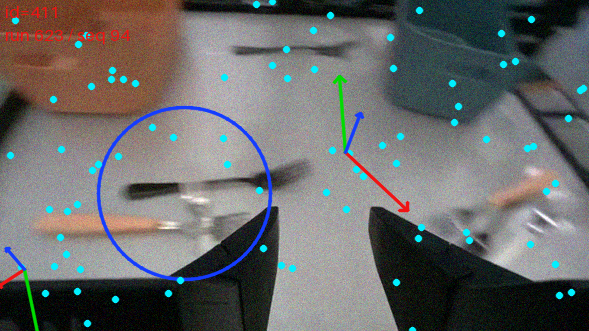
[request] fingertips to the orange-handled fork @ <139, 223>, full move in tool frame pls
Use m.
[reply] 0.172 to the left, 0.101 down, 0.168 forward
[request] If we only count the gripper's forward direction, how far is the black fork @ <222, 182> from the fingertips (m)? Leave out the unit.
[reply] 0.228
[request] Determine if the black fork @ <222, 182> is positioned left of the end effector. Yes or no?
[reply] Yes
